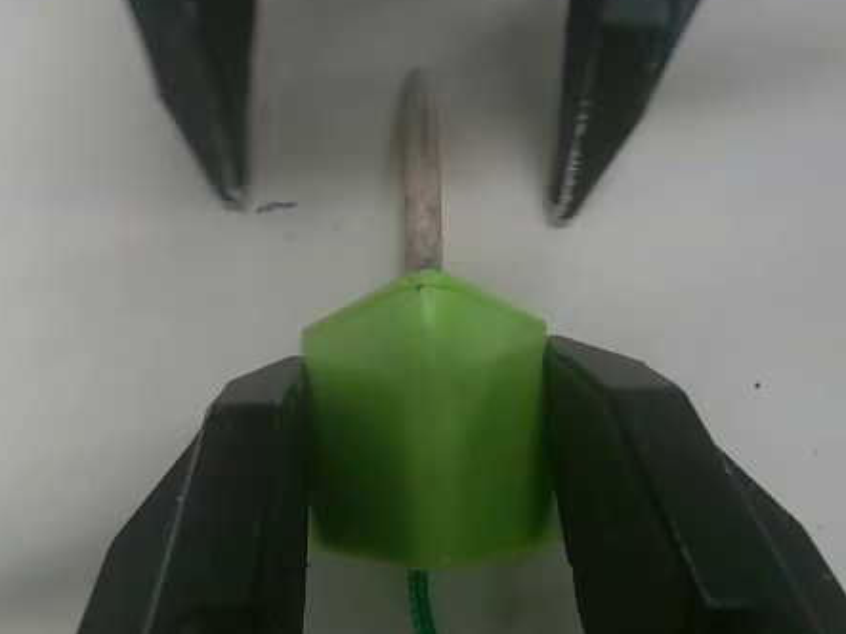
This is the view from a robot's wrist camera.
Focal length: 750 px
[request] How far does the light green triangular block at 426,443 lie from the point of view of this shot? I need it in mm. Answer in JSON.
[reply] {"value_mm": 79}
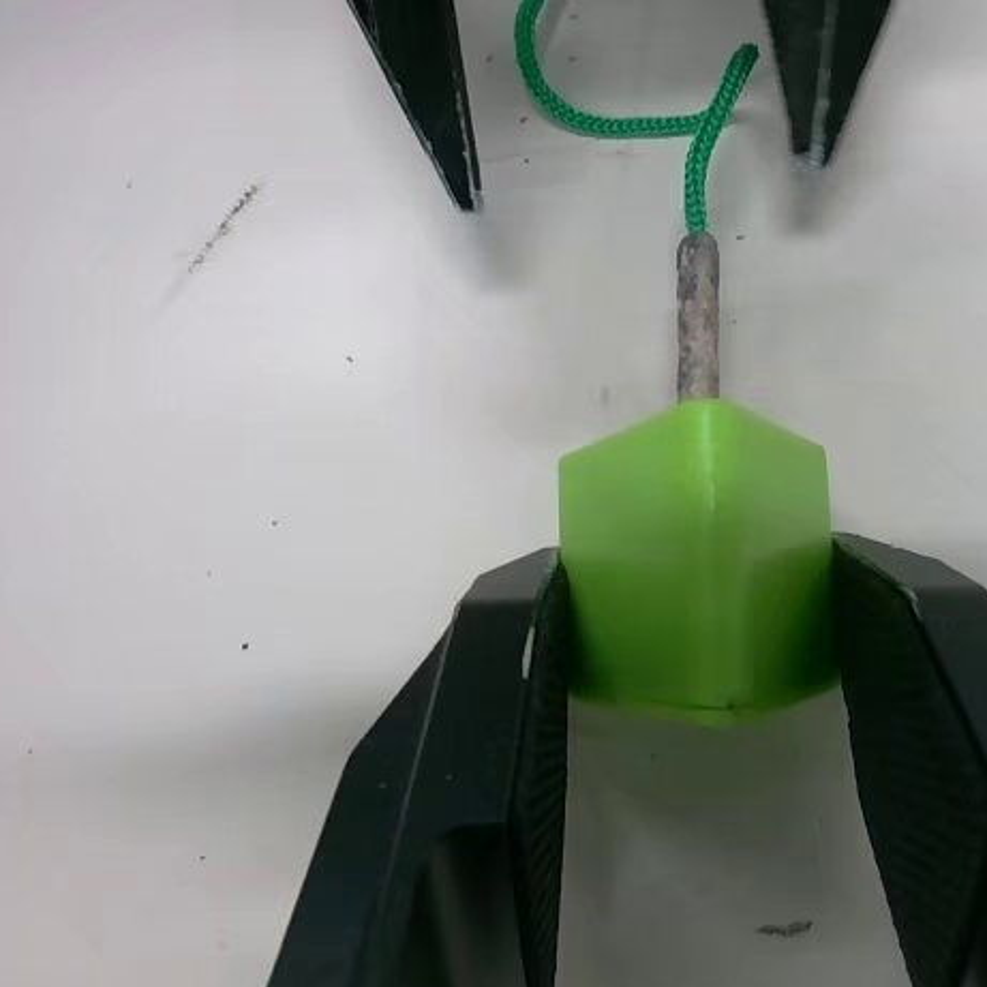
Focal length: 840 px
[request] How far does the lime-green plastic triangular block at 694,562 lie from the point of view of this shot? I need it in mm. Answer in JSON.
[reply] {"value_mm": 78}
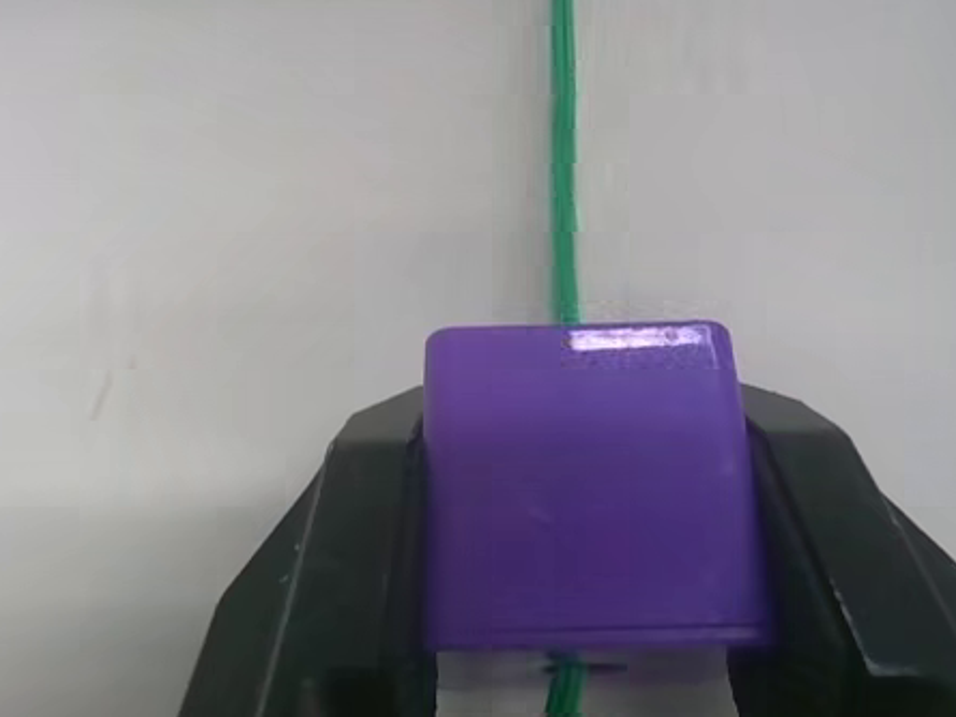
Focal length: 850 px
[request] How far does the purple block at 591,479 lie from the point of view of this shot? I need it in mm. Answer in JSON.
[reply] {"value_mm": 72}
